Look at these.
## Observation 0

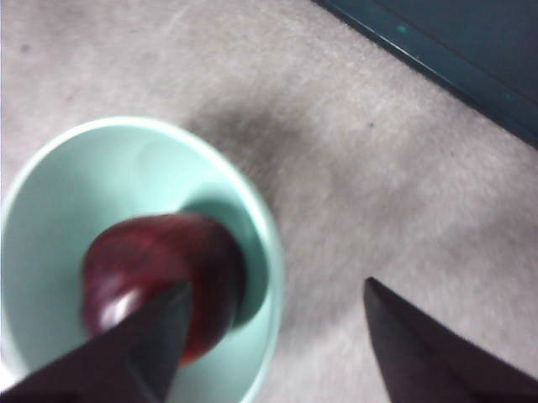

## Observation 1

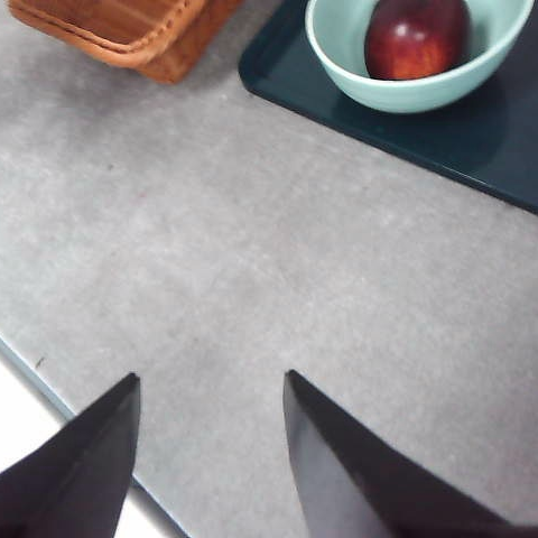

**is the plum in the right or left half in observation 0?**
left

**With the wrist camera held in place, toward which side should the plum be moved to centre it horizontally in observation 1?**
left

